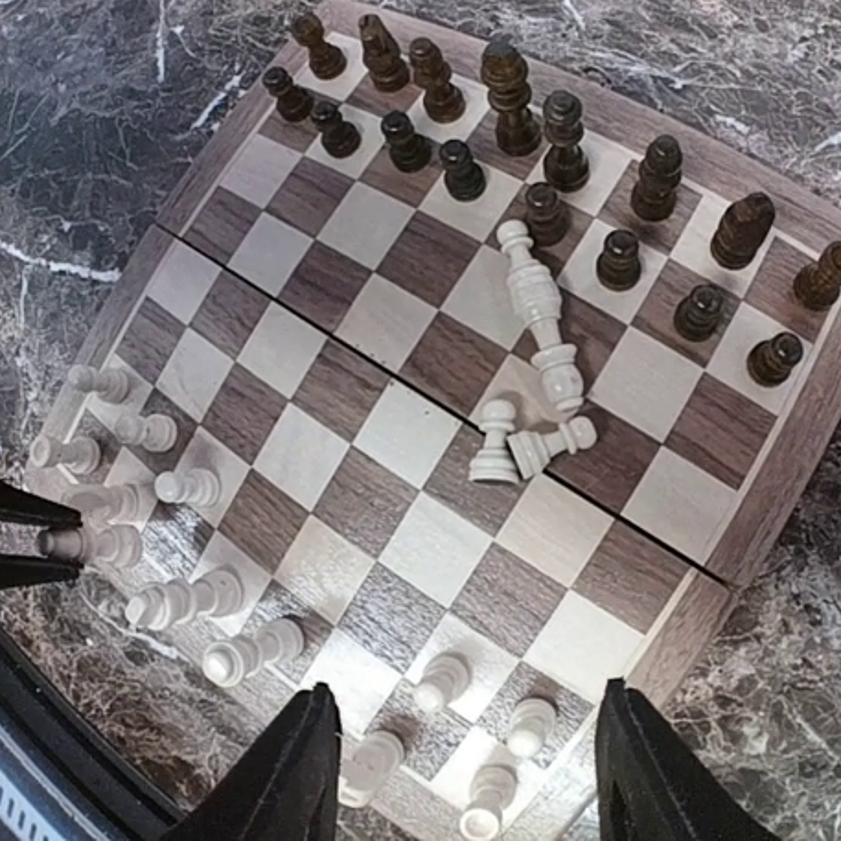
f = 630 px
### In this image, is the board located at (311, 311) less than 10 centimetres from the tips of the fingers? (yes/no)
no

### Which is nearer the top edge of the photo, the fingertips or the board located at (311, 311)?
the board located at (311, 311)

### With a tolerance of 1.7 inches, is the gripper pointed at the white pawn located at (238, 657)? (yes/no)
no

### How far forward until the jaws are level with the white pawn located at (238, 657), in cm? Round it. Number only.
6

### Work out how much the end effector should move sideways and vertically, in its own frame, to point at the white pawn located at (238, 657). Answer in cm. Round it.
left: 7, down: 6

